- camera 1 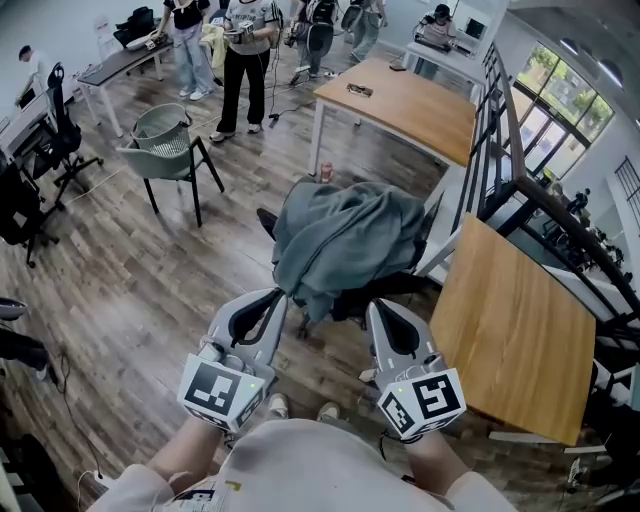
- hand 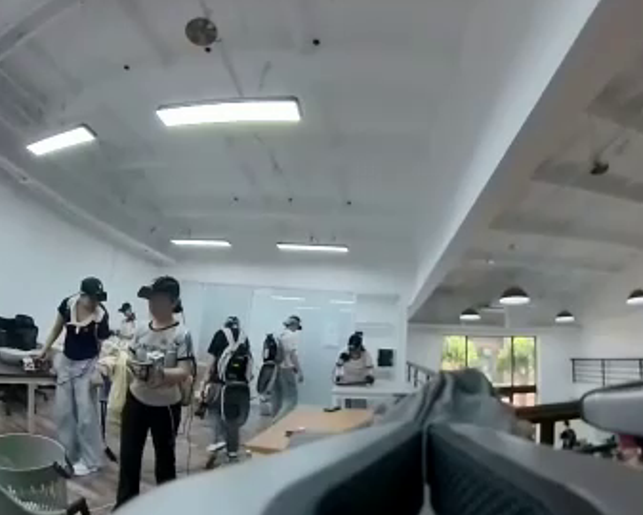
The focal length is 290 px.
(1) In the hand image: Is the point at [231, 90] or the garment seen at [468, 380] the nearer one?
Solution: the garment seen at [468, 380]
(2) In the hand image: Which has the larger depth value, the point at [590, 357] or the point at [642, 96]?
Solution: the point at [590, 357]
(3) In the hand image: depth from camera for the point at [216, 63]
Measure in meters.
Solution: 2.68 metres
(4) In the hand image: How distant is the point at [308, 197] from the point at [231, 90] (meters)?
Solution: 2.39 metres
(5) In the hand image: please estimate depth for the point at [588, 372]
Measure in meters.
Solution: 4.70 metres
